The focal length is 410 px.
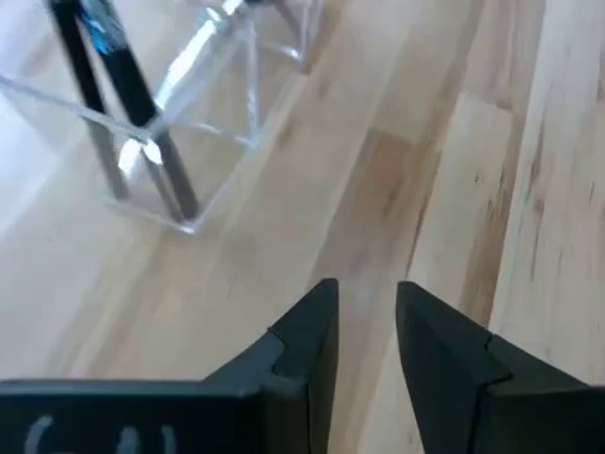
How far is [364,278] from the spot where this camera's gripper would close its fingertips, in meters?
0.086

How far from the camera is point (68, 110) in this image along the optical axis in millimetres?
213

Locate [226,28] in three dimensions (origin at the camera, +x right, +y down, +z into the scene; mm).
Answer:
(-46, -120, 252)

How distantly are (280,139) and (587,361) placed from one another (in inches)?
7.46

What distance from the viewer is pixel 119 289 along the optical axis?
0.609 feet

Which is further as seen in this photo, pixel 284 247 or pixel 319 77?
pixel 319 77

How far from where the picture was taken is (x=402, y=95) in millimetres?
241

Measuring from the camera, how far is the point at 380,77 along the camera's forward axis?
24.5cm

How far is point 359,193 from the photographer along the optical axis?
212 mm

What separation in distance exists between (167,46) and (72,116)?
6.7 cm

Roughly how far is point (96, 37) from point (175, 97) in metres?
0.079

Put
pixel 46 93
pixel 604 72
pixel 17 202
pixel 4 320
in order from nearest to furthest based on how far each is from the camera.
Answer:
pixel 4 320 < pixel 17 202 < pixel 46 93 < pixel 604 72

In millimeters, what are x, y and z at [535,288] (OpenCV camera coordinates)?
(117, 31, 196)

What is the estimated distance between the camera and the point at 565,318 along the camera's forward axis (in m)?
0.190

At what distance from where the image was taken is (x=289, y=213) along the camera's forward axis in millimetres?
205

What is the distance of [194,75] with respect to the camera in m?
0.237

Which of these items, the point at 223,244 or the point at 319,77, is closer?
the point at 223,244

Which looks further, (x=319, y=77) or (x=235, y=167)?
(x=319, y=77)

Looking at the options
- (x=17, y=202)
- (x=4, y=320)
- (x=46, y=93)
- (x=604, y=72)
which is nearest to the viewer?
(x=4, y=320)

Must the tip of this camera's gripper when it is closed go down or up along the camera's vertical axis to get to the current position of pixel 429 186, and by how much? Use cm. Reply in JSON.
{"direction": "up", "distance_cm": 4.2}

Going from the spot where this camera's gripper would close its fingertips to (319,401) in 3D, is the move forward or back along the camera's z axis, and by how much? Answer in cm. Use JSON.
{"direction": "back", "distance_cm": 4.3}

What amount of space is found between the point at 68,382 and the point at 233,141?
193 mm

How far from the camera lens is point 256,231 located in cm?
20.0

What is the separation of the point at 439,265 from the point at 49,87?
0.224 m

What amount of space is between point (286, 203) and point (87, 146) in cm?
10.4

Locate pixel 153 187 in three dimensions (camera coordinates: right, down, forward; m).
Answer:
(-0.072, -0.019, 0.206)

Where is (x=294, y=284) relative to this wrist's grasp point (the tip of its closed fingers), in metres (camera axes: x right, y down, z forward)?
(-0.023, 0.006, 0.082)
